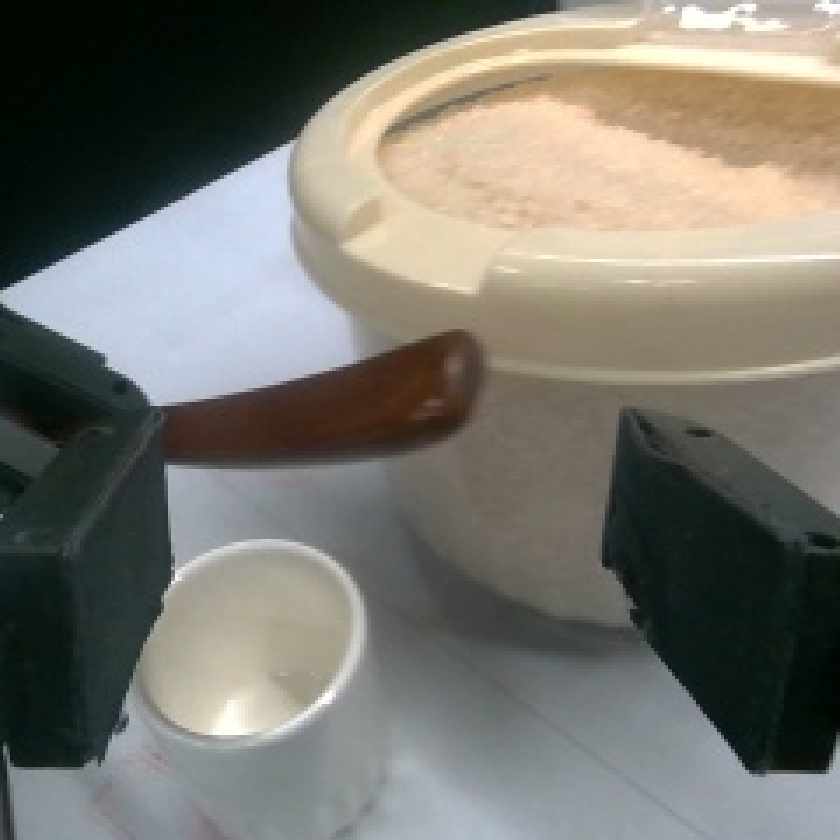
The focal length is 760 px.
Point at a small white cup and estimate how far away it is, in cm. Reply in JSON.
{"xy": [257, 680], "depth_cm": 24.8}
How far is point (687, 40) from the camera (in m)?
0.246
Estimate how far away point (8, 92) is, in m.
0.945
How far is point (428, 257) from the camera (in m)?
0.171
